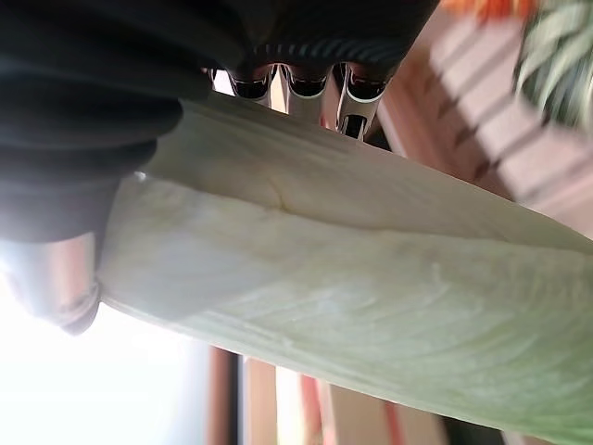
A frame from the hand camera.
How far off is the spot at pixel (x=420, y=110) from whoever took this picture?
635 mm

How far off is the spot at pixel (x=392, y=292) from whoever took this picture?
93 mm

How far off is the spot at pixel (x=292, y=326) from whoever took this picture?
100 mm

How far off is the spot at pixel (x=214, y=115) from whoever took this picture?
91 mm

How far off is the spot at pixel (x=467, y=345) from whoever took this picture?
100 mm

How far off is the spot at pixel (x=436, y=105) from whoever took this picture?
601 mm

